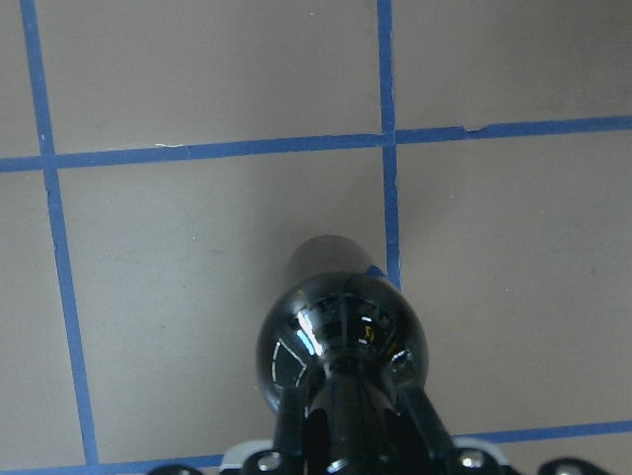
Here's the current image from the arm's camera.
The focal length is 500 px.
(1) Can you tell if the round shoulder @ (338, 335) is more than 8.6 cm away from the camera? Yes or no?
Solution: yes
(2) Work out how far the spot at (550, 120) is from the camera's viewpoint. (in centimetres) No need to be exact. Leave out the unit.
Solution: 36
(3) Checking: how far is the spot at (246, 356) from my camera right now, in centimetres? No need to be exact. Leave out the unit.
Solution: 38
(4) At what distance from the camera does the spot at (255, 23) appear, in centimetres? No need to be exact. Leave out the unit.
Solution: 34
